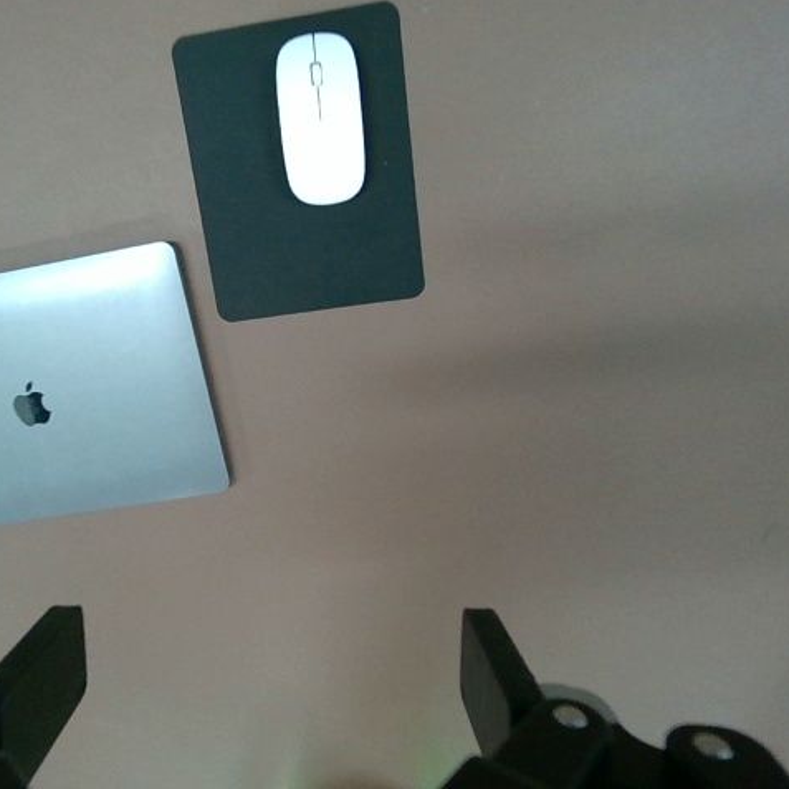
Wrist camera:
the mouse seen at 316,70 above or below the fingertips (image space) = above
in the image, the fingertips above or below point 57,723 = above
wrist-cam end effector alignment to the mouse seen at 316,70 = 12 mm to the right / 264 mm up
